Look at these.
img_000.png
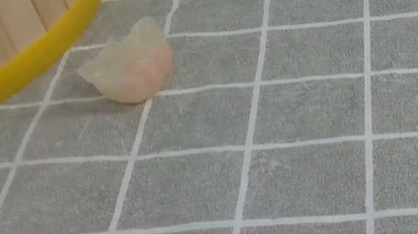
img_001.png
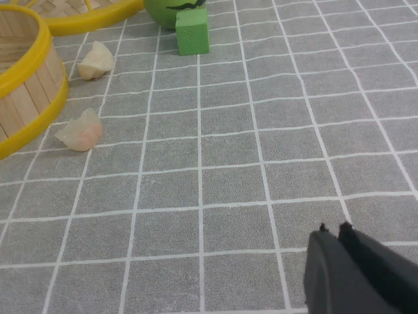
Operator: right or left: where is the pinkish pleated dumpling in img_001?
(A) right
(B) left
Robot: (B) left
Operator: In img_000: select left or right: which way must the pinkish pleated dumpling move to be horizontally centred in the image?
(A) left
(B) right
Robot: (B) right
